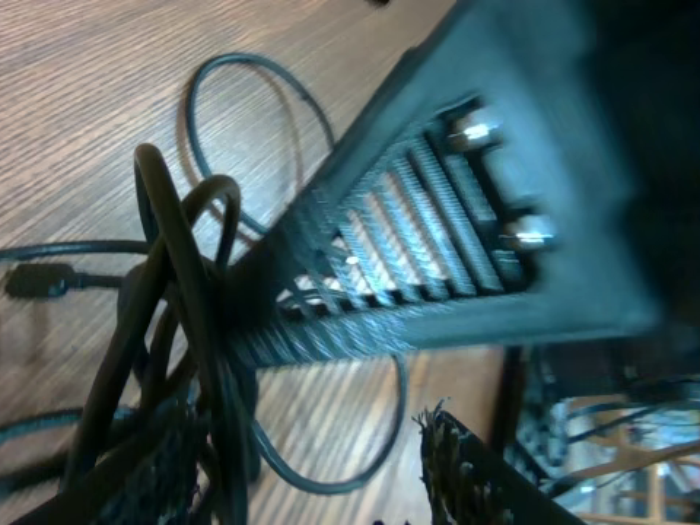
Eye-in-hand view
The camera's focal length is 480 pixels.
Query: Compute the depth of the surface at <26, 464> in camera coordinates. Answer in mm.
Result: 174 mm
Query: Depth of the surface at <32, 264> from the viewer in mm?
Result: 190 mm
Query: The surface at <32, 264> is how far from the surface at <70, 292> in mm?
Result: 20 mm
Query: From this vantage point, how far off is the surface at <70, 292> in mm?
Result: 202 mm
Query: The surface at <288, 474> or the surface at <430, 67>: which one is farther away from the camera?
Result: the surface at <288, 474>
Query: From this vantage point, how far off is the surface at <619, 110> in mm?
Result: 81 mm
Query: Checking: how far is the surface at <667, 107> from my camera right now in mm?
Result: 74 mm
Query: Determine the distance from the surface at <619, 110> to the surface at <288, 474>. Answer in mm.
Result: 239 mm
